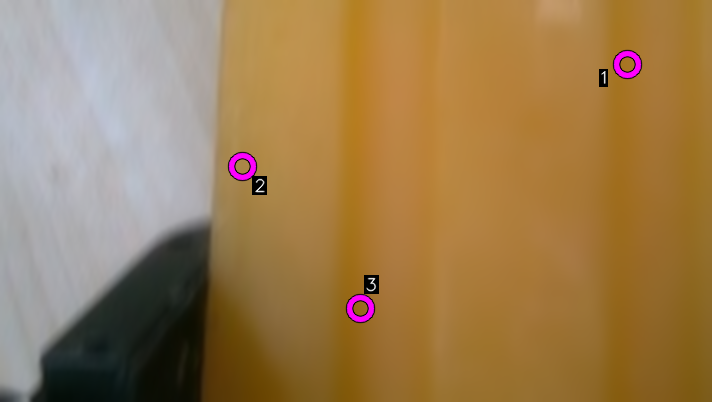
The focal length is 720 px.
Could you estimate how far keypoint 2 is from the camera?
About 0.082 metres.

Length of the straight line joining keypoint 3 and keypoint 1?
About 0.040 metres.

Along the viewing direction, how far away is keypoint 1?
About 0.078 metres.

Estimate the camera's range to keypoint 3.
About 0.079 metres.

